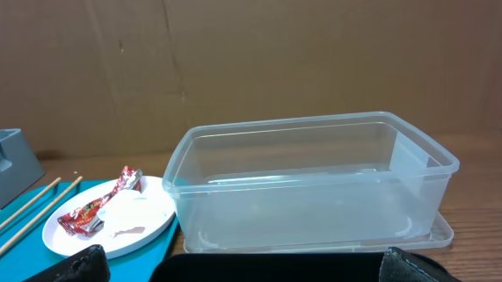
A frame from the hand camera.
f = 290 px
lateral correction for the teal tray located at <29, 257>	Left.
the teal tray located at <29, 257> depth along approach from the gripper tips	21 cm.
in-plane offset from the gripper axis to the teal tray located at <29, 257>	Left 28 cm; down 20 cm.
